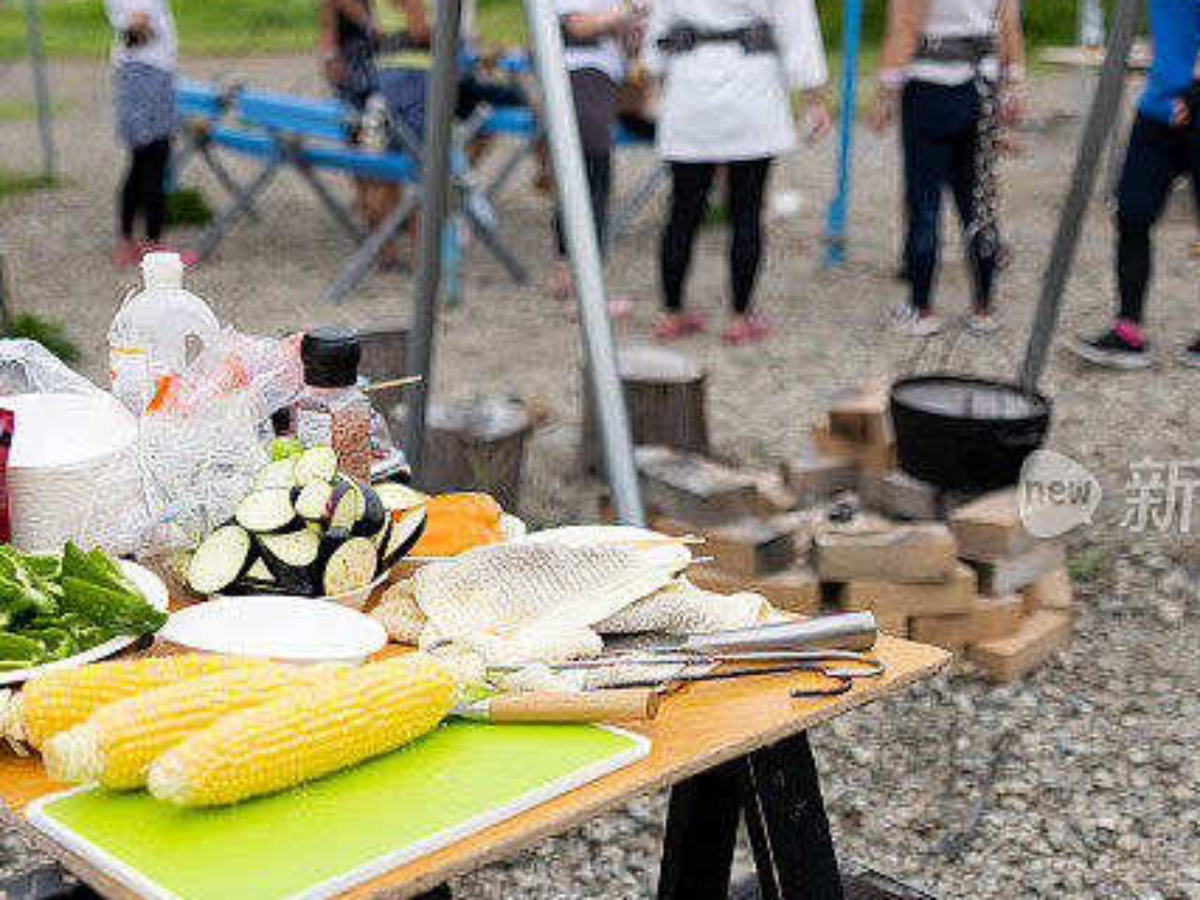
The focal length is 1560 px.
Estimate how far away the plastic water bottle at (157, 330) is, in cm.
196.9
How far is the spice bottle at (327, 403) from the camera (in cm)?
190.2
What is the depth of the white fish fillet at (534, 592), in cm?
162.9
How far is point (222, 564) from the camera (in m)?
1.69
